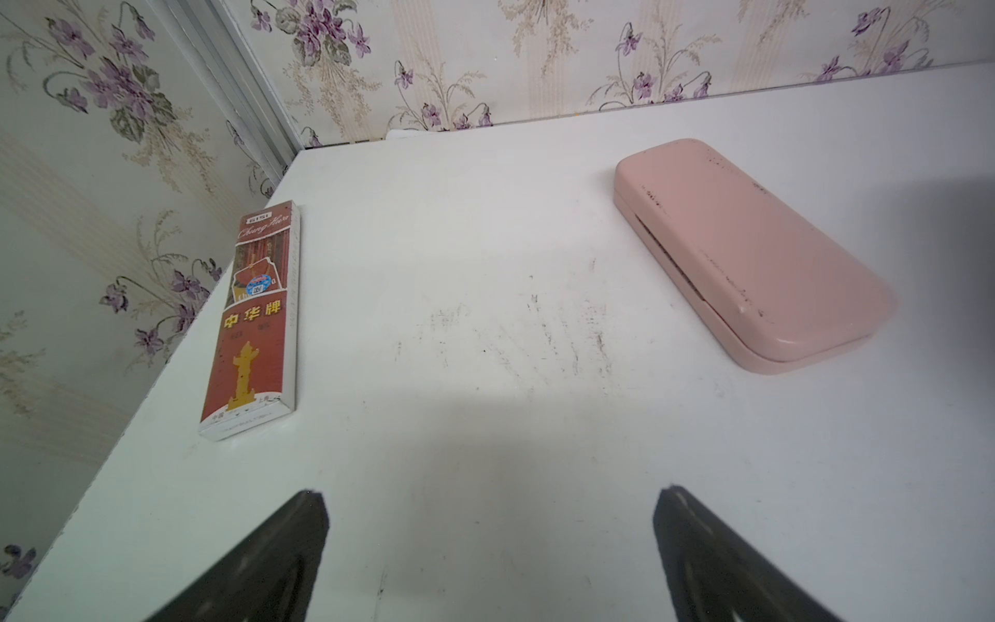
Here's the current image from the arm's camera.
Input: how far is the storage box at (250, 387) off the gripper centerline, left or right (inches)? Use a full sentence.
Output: The side-to-side move that centers the gripper on the storage box at (250, 387) is 5.6 inches to the left.
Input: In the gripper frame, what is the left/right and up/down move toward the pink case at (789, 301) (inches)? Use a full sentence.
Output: The lateral and vertical move bringing the gripper in line with the pink case is 5.7 inches to the right and 0.5 inches up.
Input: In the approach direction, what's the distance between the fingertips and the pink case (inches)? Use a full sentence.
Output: Moving straight along its axis, the tool tip reaches the level of the pink case after 3.6 inches.
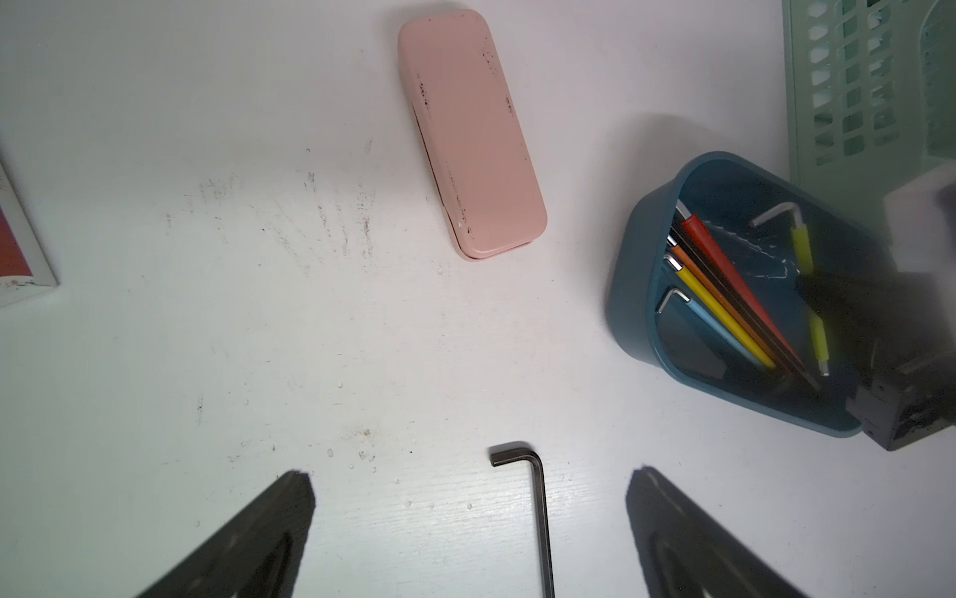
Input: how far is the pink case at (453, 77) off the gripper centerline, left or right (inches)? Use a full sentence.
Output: The side-to-side move that centers the gripper on the pink case is 0.5 inches to the left.
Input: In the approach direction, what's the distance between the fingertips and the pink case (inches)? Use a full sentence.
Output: Moving straight along its axis, the tool tip reaches the level of the pink case after 8.5 inches.
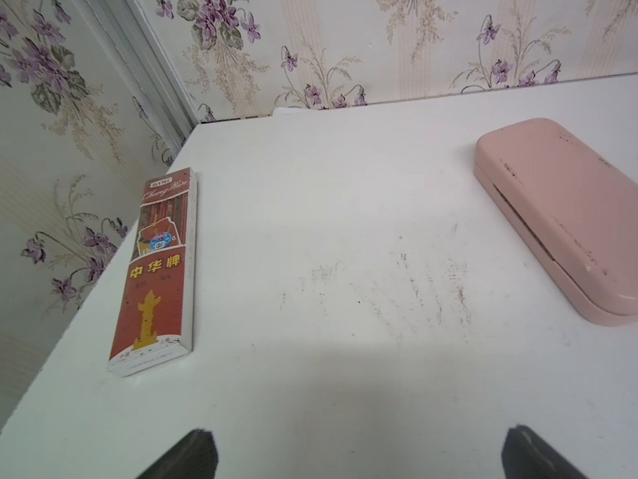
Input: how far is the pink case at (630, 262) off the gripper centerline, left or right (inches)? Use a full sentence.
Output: The side-to-side move that centers the gripper on the pink case is 5.9 inches to the right.
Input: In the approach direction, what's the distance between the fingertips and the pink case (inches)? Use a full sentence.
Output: Moving straight along its axis, the tool tip reaches the level of the pink case after 3.5 inches.
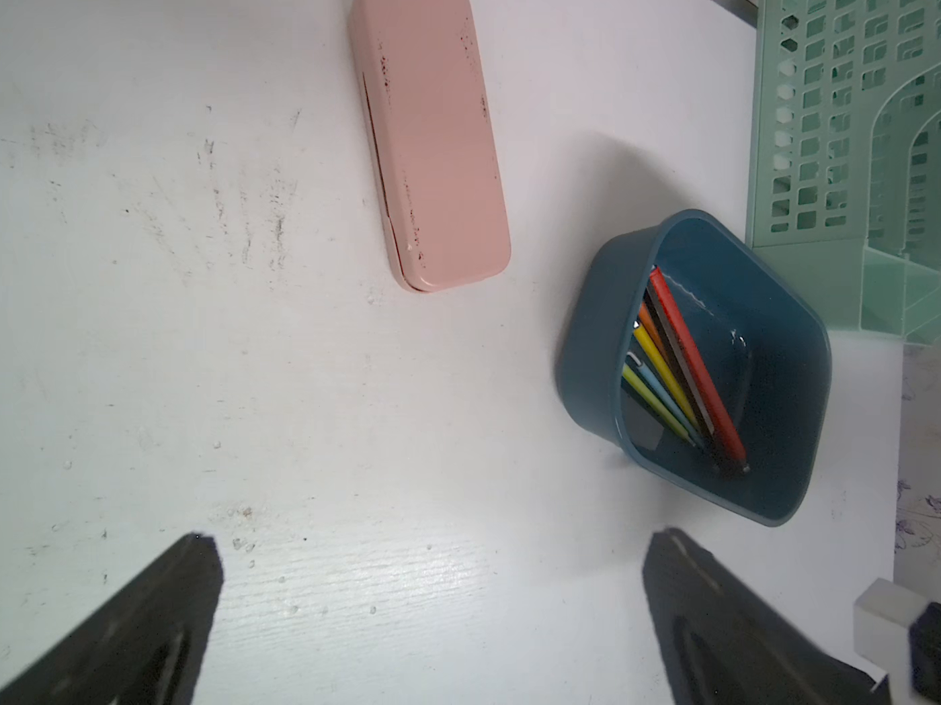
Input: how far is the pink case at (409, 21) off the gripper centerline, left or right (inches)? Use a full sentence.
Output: The side-to-side move that centers the gripper on the pink case is 0.5 inches to the left.
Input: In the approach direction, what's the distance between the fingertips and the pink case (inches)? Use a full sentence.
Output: Moving straight along its axis, the tool tip reaches the level of the pink case after 8.7 inches.
